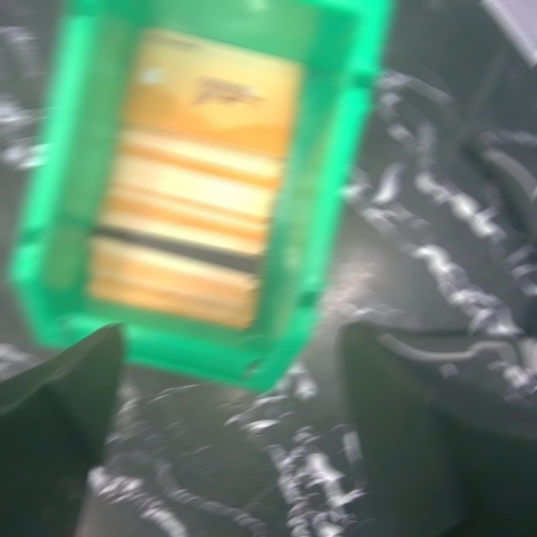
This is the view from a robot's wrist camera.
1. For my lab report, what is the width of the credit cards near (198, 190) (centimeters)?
about 8.5 cm
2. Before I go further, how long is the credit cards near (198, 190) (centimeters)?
about 13.9 cm
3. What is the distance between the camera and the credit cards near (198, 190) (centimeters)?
about 25.0 cm
